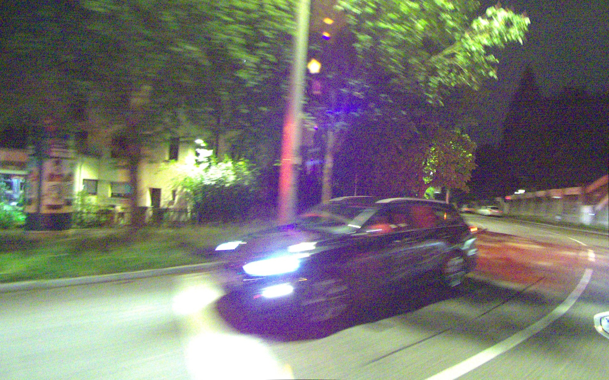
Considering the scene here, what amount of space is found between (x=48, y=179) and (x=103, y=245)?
6.89 meters

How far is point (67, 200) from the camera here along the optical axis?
37.5 ft

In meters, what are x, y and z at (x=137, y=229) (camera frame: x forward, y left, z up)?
(8.35, 4.52, -0.96)

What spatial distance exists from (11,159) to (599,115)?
46.4 meters

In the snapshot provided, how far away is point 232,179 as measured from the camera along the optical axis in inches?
546

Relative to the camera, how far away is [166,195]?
16347 millimetres

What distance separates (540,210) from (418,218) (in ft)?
136

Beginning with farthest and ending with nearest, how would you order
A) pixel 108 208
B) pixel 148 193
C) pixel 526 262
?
pixel 148 193 > pixel 108 208 > pixel 526 262

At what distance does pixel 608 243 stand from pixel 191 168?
61.3 feet

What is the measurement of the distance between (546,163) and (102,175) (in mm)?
41513

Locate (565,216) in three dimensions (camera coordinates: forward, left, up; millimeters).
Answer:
(30678, -25411, -2244)

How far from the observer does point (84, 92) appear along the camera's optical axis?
291 inches

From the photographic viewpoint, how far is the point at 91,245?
19.7 feet

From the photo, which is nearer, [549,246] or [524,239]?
[549,246]

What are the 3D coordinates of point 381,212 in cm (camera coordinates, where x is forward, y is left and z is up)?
(481, -116, -30)

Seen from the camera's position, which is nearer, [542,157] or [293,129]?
[293,129]

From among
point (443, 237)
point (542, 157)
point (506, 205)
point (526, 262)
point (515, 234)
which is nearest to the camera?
point (443, 237)

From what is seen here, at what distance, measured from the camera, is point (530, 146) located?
3998 centimetres

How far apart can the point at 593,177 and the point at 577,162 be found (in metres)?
1.90

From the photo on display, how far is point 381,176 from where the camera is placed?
14.9 m

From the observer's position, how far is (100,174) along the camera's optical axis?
1795 centimetres

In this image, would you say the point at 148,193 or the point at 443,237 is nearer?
the point at 443,237

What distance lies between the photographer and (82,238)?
7.00 meters
